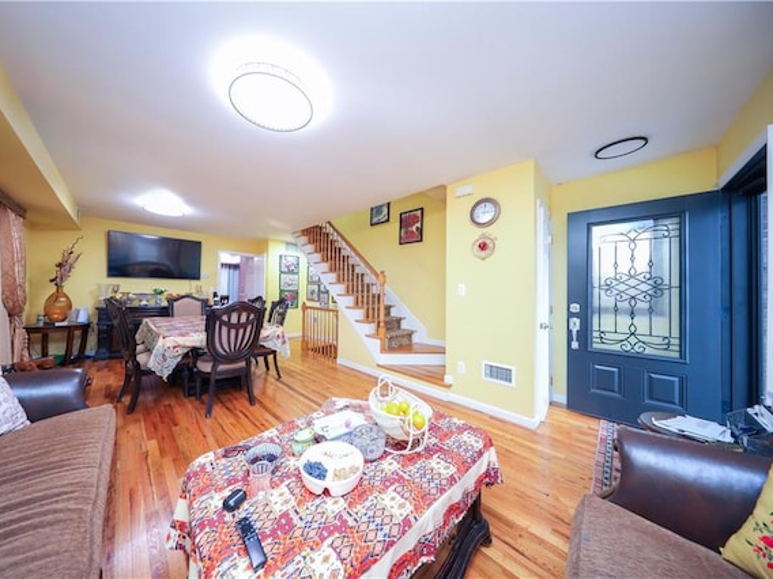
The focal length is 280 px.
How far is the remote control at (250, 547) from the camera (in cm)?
71.7
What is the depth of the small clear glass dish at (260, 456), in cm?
107.7
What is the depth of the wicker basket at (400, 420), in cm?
121.2
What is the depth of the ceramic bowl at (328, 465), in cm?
96.2
